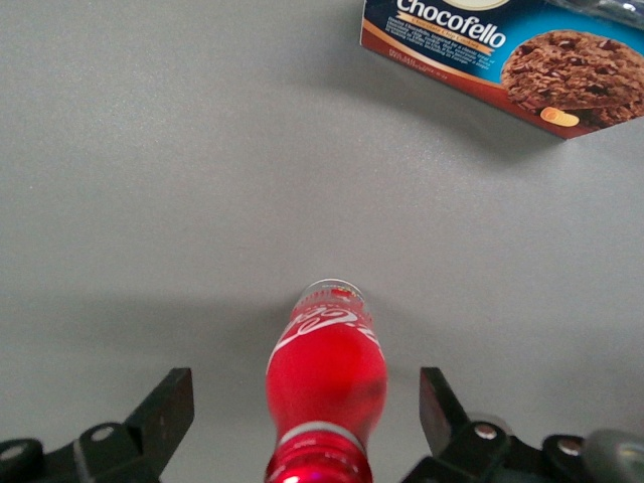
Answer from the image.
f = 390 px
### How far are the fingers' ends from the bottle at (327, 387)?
2.2 cm, roughly.

